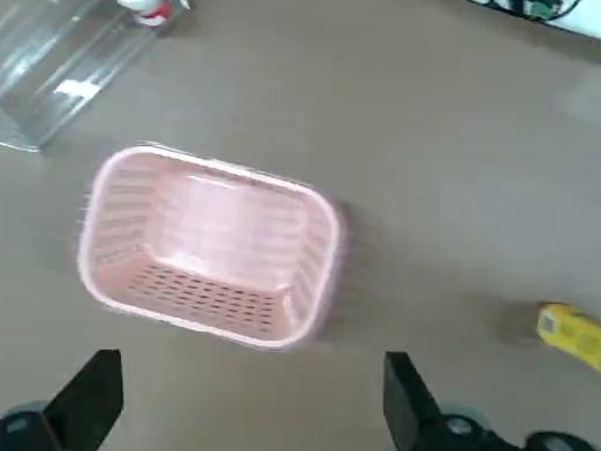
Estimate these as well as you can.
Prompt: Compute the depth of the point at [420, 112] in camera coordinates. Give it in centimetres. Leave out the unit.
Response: 67.3

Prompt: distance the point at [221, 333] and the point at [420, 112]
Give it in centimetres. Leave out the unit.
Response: 43.0

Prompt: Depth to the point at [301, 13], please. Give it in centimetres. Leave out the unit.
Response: 65.0

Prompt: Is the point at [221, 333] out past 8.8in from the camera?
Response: Yes.

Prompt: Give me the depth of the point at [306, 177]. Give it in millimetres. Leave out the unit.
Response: 676

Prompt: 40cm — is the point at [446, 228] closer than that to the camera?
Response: No.

